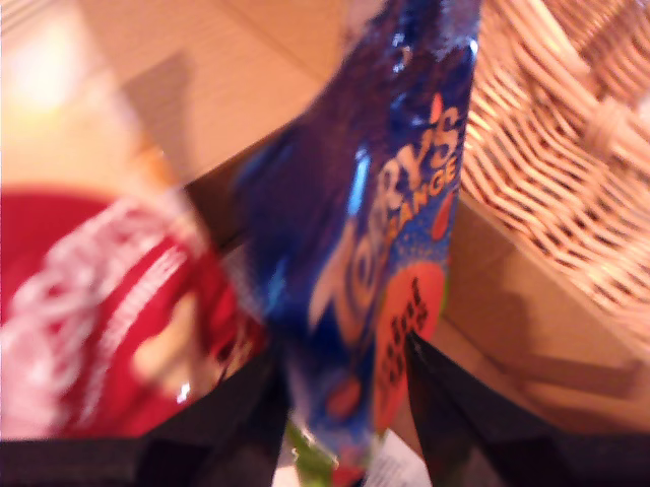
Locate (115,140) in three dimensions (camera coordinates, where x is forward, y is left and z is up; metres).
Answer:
(0.111, 0.052, 0.026)

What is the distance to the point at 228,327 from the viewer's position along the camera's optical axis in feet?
0.436

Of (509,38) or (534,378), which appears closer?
(509,38)

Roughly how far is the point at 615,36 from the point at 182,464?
31.4 centimetres

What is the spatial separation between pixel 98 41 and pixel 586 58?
26.6 cm

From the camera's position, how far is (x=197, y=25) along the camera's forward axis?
0.183 metres

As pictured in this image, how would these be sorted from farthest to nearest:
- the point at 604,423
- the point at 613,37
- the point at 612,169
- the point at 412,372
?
the point at 613,37, the point at 604,423, the point at 612,169, the point at 412,372

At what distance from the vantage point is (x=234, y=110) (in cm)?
16.5

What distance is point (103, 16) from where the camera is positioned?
0.172 m

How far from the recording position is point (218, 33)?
0.183 m

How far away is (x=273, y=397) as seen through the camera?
4.27 inches

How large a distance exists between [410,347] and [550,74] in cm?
10.0

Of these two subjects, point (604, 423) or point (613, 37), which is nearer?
point (604, 423)

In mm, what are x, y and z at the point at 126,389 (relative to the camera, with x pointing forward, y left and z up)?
(111, 50, -34)

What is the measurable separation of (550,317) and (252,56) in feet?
0.521

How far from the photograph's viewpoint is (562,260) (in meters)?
0.177

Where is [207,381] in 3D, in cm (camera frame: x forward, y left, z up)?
(12.6, 3.4, -3.6)

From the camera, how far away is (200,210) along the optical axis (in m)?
0.164

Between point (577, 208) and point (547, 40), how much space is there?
0.058 m

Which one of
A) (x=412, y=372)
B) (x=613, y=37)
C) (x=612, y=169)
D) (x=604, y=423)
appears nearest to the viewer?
(x=412, y=372)

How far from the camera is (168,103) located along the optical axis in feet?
0.521

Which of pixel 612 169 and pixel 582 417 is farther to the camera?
pixel 582 417

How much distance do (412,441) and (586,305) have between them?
86 mm
